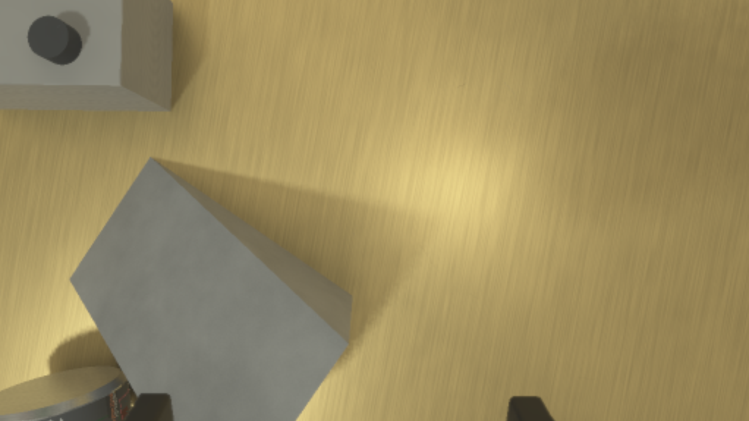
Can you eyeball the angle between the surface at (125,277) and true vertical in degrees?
56 deg.
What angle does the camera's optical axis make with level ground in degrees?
88 deg.
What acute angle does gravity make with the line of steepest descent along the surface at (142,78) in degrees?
0 deg.
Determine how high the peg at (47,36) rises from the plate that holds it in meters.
0.012 m.
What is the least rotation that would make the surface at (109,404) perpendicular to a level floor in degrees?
14 deg.
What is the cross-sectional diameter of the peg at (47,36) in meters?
0.022 m.
